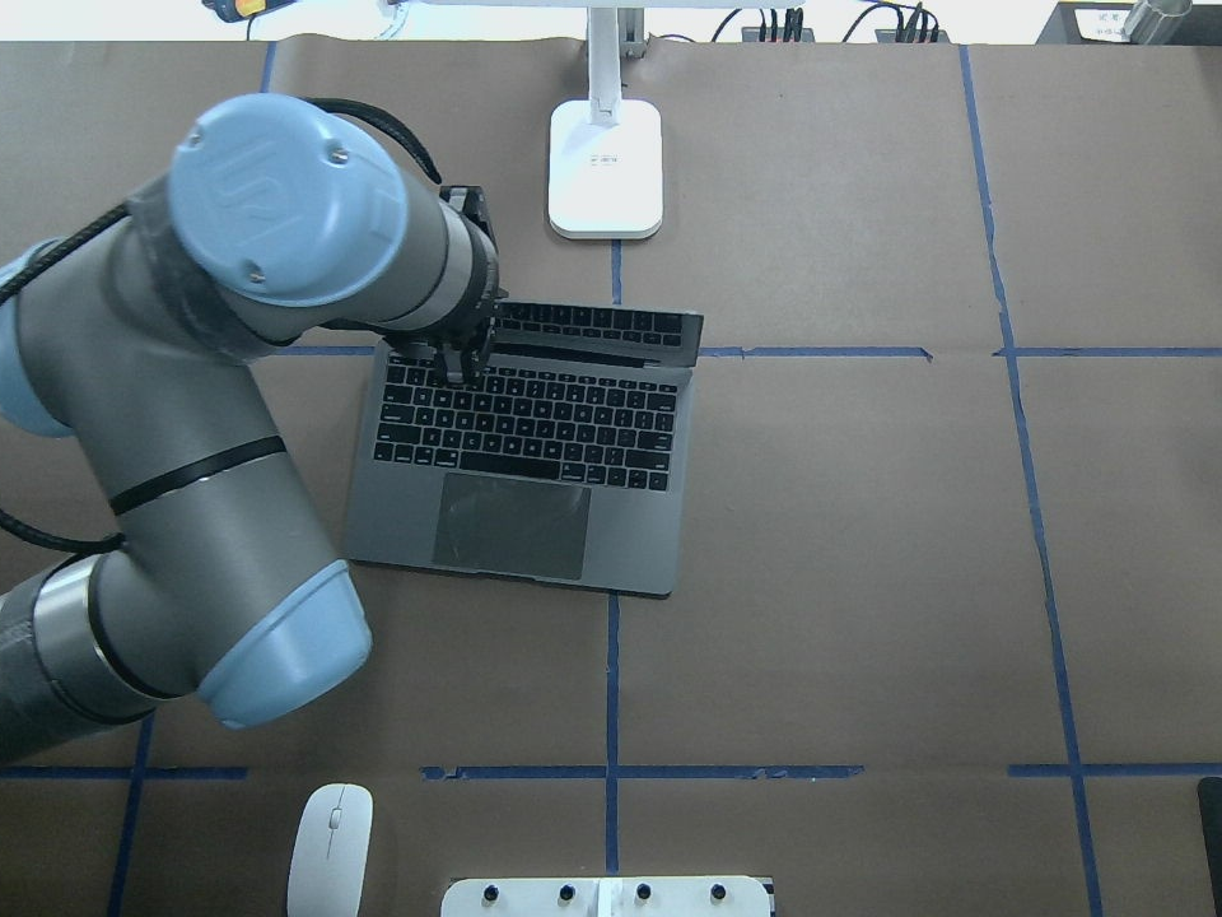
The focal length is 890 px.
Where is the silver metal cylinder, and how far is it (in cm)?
(1150, 22), 107.6 cm
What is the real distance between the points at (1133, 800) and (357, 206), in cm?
77.7
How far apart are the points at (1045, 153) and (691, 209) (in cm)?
40.0
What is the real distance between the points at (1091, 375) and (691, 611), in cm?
47.1
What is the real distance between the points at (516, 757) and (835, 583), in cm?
32.3
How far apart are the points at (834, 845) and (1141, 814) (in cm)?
26.1
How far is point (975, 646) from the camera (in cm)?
79.6
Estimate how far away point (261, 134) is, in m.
0.32
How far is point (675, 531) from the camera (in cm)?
82.2
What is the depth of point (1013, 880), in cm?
72.9
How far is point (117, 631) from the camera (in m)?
0.37
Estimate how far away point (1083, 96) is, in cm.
102.1
